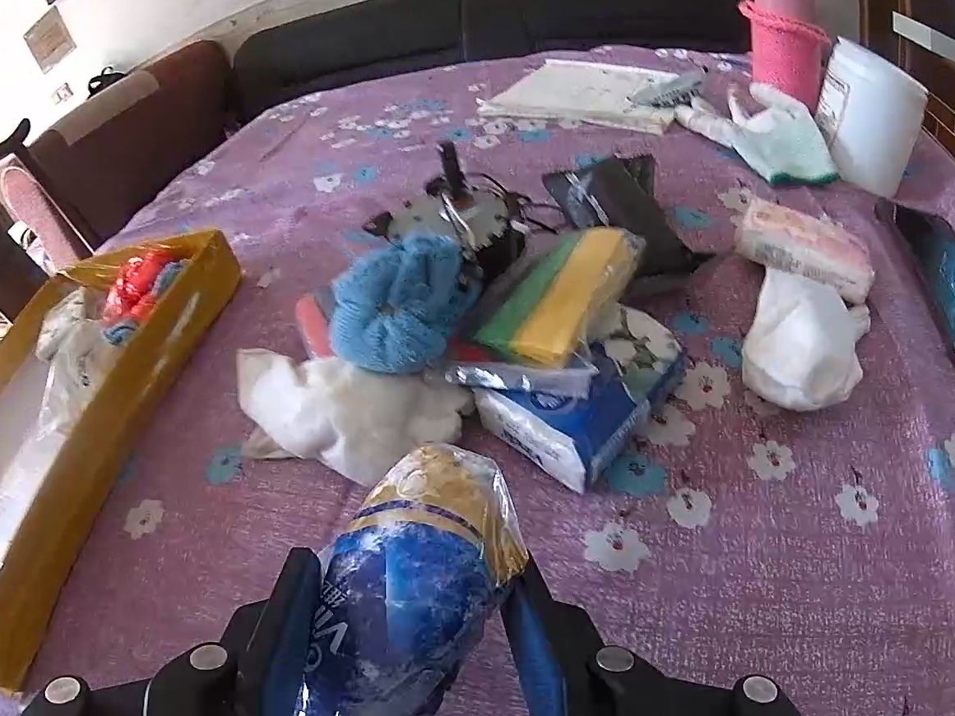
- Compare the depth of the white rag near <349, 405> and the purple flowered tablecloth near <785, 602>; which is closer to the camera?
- the purple flowered tablecloth
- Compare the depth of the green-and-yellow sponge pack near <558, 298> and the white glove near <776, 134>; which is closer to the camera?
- the green-and-yellow sponge pack
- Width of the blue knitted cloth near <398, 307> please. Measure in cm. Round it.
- 5 cm
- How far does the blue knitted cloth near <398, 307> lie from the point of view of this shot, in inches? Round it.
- 7 in
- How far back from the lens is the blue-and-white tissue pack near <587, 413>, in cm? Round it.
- 17 cm
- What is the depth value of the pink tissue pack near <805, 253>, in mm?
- 181 mm
